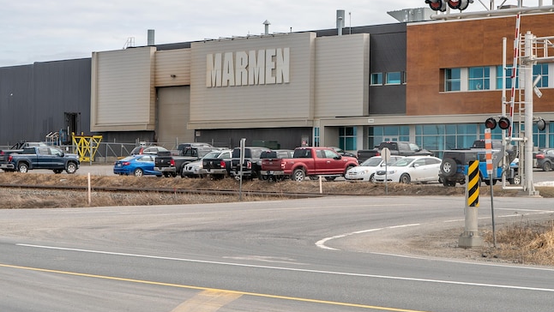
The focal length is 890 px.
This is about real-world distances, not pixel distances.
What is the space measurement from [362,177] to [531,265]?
29271 millimetres

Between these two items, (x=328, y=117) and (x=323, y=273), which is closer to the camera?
(x=323, y=273)

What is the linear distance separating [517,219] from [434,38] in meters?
47.8

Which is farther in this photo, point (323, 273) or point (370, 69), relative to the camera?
point (370, 69)

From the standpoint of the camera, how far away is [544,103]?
2534 inches

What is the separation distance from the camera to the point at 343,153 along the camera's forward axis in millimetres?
56199

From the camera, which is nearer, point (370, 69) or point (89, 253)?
point (89, 253)

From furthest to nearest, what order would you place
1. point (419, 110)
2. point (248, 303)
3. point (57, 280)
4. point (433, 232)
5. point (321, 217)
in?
point (419, 110) → point (321, 217) → point (433, 232) → point (57, 280) → point (248, 303)

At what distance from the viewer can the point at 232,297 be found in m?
10.7

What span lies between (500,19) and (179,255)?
178 ft

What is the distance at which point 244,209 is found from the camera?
28592 mm

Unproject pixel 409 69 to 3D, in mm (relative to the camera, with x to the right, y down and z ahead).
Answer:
(10703, -6967, 71459)

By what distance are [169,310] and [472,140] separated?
60.1 m

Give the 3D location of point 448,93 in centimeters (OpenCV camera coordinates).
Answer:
(1343, -495, 6927)

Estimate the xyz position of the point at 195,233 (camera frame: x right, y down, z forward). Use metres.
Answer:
(-1.85, 1.78, 20.63)

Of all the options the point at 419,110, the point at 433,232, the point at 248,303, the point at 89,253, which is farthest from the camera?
the point at 419,110

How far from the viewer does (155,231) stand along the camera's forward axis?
21185 millimetres

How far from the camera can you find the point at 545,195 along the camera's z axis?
35.4 meters

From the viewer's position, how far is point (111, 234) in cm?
2010

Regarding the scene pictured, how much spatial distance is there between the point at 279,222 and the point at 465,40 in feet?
157

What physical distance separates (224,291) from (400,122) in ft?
201

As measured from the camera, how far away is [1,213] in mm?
27432

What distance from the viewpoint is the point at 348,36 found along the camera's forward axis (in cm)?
7543
